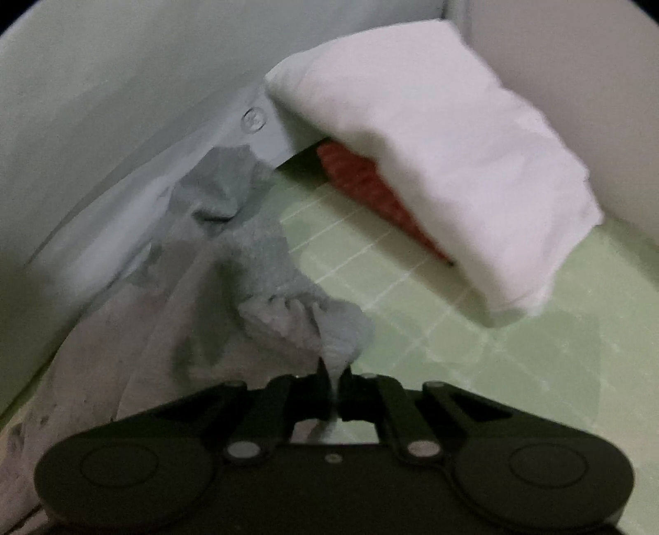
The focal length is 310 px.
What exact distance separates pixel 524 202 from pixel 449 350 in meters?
0.112

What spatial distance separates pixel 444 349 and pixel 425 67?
254 millimetres

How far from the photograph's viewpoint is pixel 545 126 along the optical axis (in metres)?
0.232

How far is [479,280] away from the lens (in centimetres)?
18.5

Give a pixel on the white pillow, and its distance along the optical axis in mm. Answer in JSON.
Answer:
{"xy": [445, 165], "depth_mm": 182}

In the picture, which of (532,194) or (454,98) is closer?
(532,194)

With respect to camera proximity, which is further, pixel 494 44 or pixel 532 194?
pixel 494 44

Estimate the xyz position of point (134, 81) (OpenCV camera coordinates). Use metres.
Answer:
(-0.154, -0.153, 0.159)

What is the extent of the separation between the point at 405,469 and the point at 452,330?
0.171 meters

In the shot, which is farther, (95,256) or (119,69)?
(95,256)

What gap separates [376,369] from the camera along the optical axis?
19.3cm

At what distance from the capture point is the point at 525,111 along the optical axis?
0.239 meters

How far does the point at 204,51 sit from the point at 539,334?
0.350m

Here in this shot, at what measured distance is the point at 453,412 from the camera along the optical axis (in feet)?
0.224

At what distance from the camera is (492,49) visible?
0.926 feet

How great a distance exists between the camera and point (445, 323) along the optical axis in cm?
20.9

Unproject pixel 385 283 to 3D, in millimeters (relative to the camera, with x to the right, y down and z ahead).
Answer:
(40, 1, 239)

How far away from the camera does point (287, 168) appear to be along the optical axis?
0.378m
